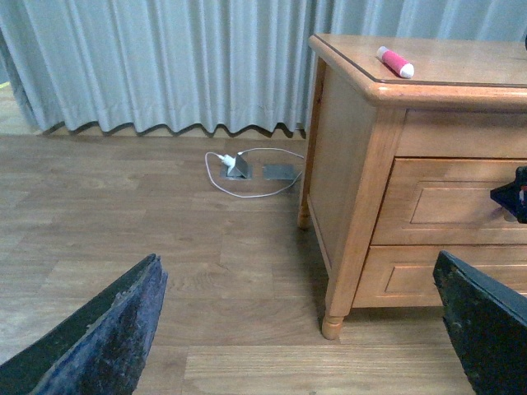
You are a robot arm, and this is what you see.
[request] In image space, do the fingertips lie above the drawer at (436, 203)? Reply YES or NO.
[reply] NO.
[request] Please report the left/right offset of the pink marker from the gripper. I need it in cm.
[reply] 14.9 centimeters to the right, more or less.
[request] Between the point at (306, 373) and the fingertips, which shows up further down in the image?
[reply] In the image, the point at (306, 373) appears further down.
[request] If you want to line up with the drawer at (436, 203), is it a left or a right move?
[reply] Right, judging by the image.
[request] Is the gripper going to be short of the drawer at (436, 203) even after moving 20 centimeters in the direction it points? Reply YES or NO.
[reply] YES
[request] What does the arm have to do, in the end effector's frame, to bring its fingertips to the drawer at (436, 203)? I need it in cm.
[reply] It's 23.7 centimeters to the right, 16.2 centimeters down and 32.0 centimeters forward.
